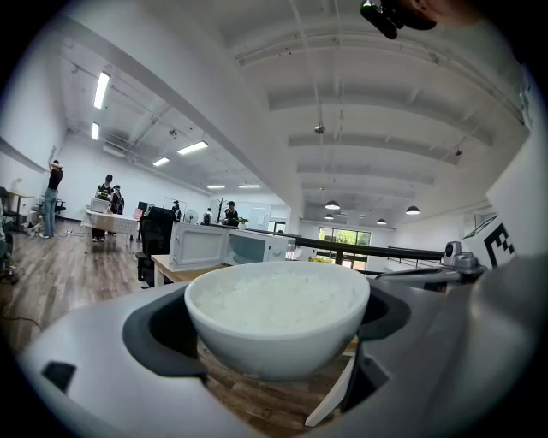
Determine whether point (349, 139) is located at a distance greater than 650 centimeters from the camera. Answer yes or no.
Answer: no
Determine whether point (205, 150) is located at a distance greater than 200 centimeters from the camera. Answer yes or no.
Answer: yes
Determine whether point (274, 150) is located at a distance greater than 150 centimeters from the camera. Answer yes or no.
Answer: yes
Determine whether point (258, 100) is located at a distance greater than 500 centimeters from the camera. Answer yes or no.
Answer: no
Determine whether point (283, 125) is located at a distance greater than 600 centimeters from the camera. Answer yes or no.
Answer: no
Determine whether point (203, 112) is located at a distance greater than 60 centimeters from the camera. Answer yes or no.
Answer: yes
